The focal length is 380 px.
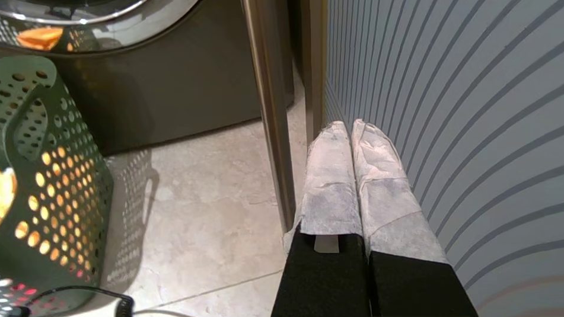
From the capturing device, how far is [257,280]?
0.734m

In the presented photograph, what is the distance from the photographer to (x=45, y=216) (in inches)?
23.71

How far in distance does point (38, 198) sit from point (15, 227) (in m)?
0.057

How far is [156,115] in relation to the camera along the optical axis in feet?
2.798

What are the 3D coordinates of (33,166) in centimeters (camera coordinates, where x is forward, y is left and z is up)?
(58.4, 35.6, -1.0)

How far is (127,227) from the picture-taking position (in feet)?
2.716

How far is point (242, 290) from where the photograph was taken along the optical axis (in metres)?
0.726

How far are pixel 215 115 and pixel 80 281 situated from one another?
41.7cm

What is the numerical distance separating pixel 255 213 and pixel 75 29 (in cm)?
46.6

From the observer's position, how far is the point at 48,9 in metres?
0.640

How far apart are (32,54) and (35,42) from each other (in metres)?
0.029

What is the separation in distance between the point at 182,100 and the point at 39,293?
426 millimetres

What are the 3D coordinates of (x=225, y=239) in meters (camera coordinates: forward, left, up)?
(0.792, 0.113, -0.162)

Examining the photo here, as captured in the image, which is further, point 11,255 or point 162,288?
point 162,288

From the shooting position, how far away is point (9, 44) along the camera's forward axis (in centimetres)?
66.9

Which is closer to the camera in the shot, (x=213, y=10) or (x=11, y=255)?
(x=11, y=255)

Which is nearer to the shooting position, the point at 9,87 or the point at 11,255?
the point at 11,255

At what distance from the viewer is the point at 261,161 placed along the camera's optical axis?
89.4 cm

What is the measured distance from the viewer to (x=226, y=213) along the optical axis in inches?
32.56

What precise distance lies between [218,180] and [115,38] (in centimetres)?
35.1

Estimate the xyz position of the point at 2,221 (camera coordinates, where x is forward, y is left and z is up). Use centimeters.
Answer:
(51.5, 34.9, -7.9)
